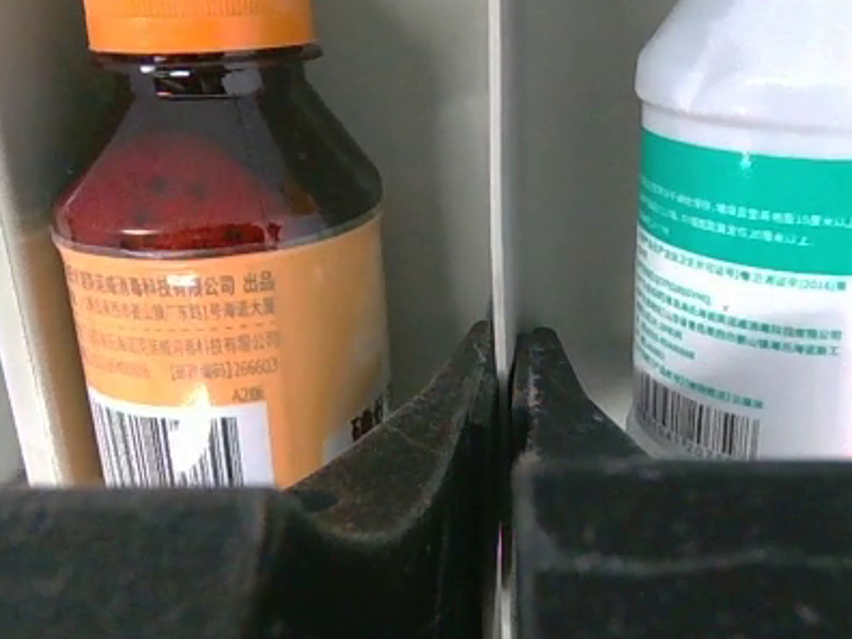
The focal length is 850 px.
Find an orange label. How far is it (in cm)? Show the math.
Pixel: (235, 368)
Endpoints: (85, 370), (386, 347)
Apparent size = sqrt((386 - 85)**2 + (370 - 347)**2) = 302 px
Real size ~ 4.0 cm
Depth = focal length * real size / apparent size = 850 * 4.0 / 302 = 11.3 cm
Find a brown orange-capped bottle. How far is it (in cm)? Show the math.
Pixel: (220, 229)
Endpoints: (58, 207), (382, 195)
Apparent size = sqrt((382 - 58)**2 + (207 - 195)**2) = 324 px
Real size ~ 4.2 cm
Depth = focal length * real size / apparent size = 850 * 4.2 / 324 = 11.0 cm
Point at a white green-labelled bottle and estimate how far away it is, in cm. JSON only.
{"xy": [818, 78], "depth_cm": 10.0}
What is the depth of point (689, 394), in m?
0.117
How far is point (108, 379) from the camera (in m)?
0.111
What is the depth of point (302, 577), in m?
0.039
